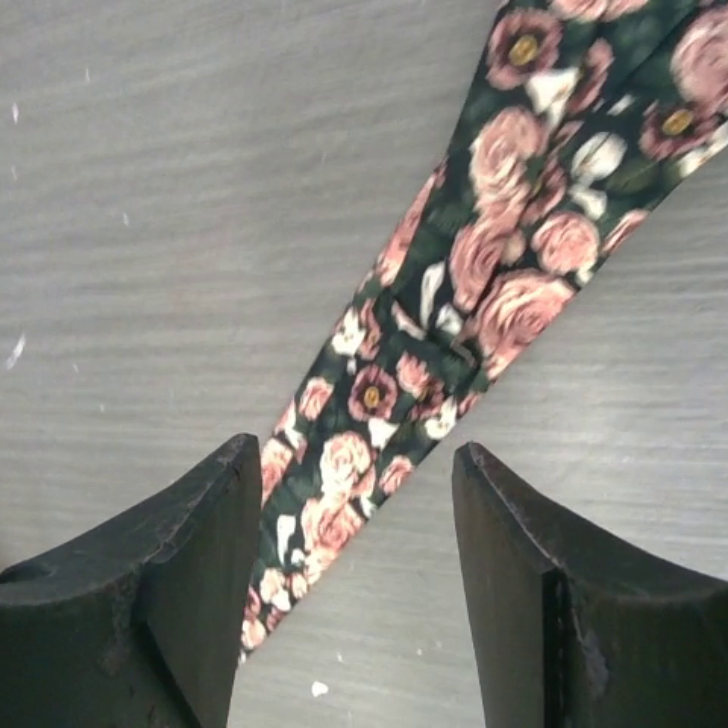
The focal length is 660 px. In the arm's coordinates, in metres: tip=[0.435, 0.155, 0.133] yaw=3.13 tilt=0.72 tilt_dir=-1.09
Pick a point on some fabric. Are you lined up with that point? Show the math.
Fabric: at (624, 84)
Where the gripper would land, going straight down: (473, 350)
Error right in the image ~ 0.046 m
Error up in the image ~ 0.091 m
Image right, in the arm's axes = (cos(yaw), sin(yaw)) = (cos(3.13), sin(3.13)) = (-1.000, 0.012)
Image up, in the arm's axes = (-sin(yaw), cos(yaw)) = (-0.012, -1.000)
Move = error right * image right + error up * image up = 0.046 * (-1.000, 0.012) + 0.091 * (-0.012, -1.000) = (-0.047, -0.090) m
Target = tip + move = (0.435, 0.155) + (-0.047, -0.090) = (0.388, 0.065) m
Distance to move = sqrt((-0.047)**2 + (-0.090)**2) = 0.102 m
Lined up (within 0.02 m)? 0.102 >= 0.02, so no
